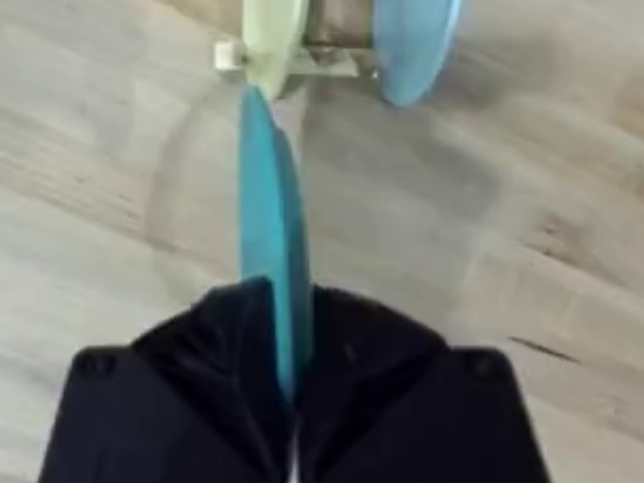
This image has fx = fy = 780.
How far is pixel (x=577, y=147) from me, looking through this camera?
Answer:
49.7 cm.
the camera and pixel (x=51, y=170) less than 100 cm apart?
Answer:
Yep.
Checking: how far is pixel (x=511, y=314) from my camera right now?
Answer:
51.3 cm.
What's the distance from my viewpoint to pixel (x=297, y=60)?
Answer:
45.1 cm.
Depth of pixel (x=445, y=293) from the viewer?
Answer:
50.5 cm.
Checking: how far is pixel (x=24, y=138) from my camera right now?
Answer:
45.5 cm.
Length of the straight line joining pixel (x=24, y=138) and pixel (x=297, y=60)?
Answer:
16.9 cm.
